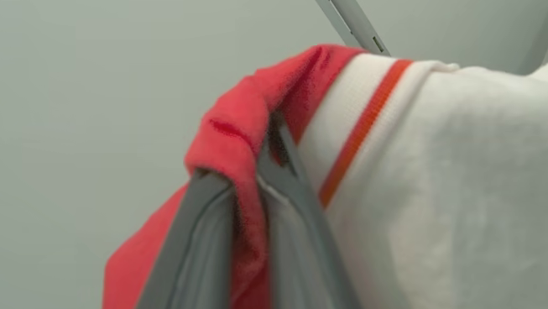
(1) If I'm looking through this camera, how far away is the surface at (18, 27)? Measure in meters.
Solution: ~0.45 m
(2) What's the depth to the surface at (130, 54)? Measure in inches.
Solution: ~21 in
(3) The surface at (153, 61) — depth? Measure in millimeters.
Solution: ~552 mm
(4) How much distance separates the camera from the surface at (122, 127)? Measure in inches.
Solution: ~21 in
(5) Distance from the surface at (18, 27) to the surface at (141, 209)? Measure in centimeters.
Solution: ~28 cm
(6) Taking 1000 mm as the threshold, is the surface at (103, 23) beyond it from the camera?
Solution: no
